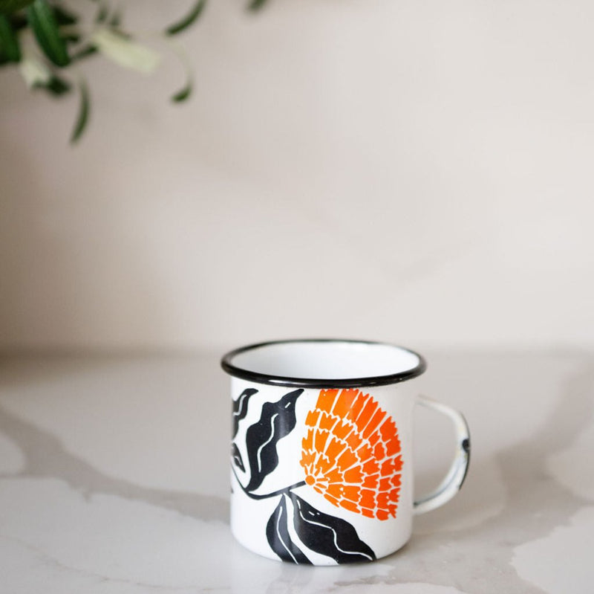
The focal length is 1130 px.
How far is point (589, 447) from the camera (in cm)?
62.7
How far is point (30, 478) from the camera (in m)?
0.571
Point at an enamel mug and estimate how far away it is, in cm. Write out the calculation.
Position in the image: (328, 448)
Endpoints: (317, 339), (341, 562)
Size in pixels = √((341 - 317)² + (562 - 339)²) = 224 px
True size ≈ 9.3 cm
Distance from the camera = focal length · true size / size in pixels = 1130 · 9.3 / 224 = 46.9 cm
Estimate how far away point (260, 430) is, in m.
0.475
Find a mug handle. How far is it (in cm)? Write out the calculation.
Position in the image: (456, 465)
Endpoints: (441, 505), (453, 410)
Size in pixels = √((453 - 441)² + (505 - 410)²) = 96 px
True size ≈ 4.2 cm
Distance from the camera = focal length · true size / size in pixels = 1130 · 4.2 / 96 = 49.4 cm
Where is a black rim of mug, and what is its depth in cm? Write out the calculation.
Position in the image: (320, 381)
Endpoints: (220, 365), (425, 368)
Size in pixels = √((425 - 220)² + (368 - 365)²) = 205 px
True size ≈ 8.4 cm
Distance from the camera = focal length · true size / size in pixels = 1130 · 8.4 / 205 = 46.3 cm
